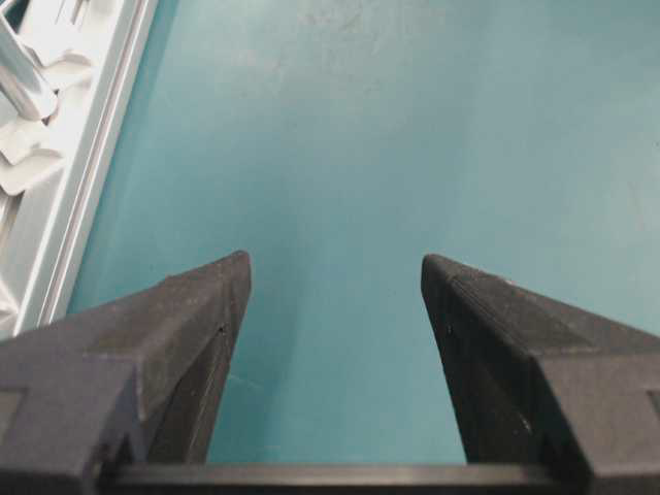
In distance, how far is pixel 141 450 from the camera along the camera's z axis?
0.309 ft

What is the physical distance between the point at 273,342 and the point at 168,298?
0.09 metres

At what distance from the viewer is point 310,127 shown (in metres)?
0.23

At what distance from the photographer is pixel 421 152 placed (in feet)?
0.76

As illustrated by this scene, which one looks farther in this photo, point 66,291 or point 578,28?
point 578,28

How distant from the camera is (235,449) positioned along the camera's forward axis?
0.20 m

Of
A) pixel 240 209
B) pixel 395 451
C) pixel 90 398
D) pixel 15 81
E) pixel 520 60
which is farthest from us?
pixel 520 60

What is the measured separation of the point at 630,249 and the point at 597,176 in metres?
0.03

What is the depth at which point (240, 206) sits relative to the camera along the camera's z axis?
223 mm

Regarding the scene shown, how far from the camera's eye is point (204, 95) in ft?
0.77

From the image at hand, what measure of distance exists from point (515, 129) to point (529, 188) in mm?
23

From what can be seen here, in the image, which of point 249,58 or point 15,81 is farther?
point 249,58

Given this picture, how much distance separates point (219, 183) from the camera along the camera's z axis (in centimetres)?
22.5

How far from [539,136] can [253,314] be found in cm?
12.0

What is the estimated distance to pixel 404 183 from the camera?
228 mm

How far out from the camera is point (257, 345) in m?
0.21

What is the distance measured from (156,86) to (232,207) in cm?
5.4

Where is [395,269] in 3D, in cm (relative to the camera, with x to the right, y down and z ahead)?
(2.6, 0.9, 21.9)

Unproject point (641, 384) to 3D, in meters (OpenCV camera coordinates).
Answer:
(0.044, 0.019, 0.089)

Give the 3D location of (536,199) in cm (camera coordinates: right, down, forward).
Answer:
(7.6, -1.5, 22.8)

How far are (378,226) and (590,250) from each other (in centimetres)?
7.3

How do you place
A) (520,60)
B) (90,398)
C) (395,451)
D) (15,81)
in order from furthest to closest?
(520,60)
(395,451)
(15,81)
(90,398)
